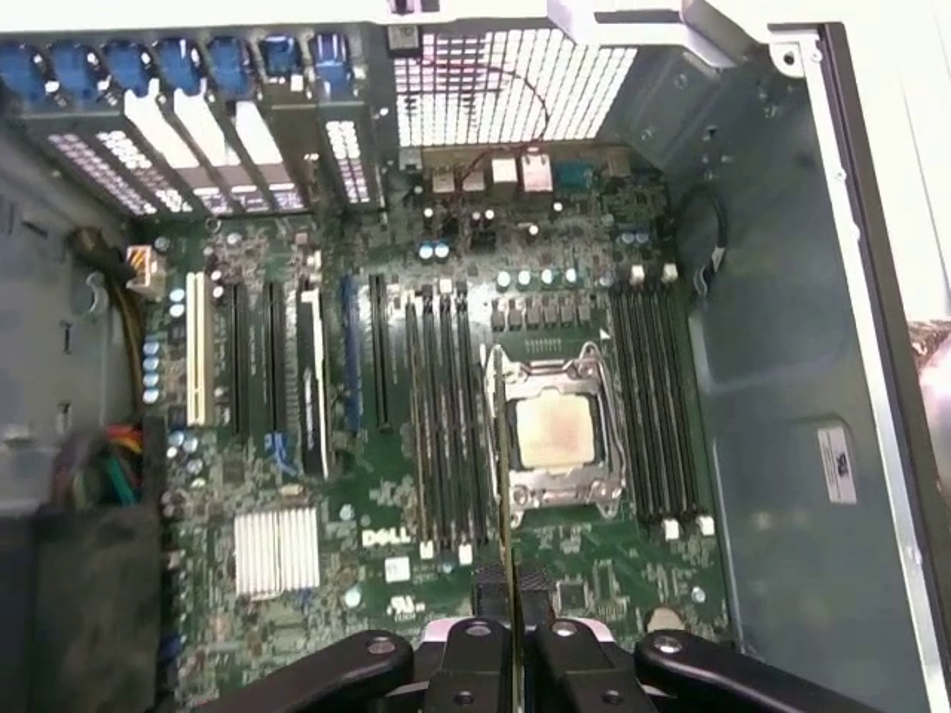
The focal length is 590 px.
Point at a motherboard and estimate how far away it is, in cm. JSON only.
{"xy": [404, 389], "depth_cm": 34.3}
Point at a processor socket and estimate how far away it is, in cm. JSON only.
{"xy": [566, 456], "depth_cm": 33.6}
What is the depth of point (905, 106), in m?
0.429
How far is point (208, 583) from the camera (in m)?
0.318
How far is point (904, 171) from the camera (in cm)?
41.9
